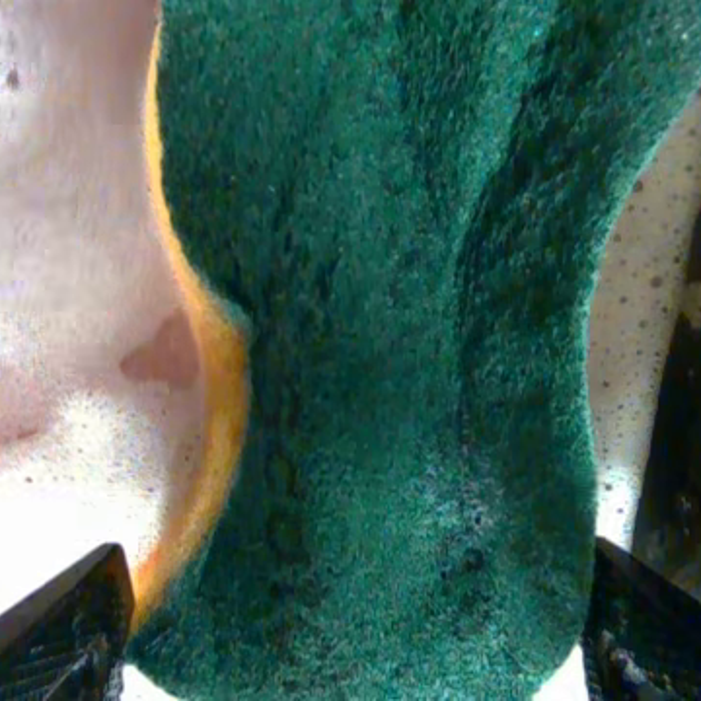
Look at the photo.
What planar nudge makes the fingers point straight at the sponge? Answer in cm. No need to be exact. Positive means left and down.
-1, -6
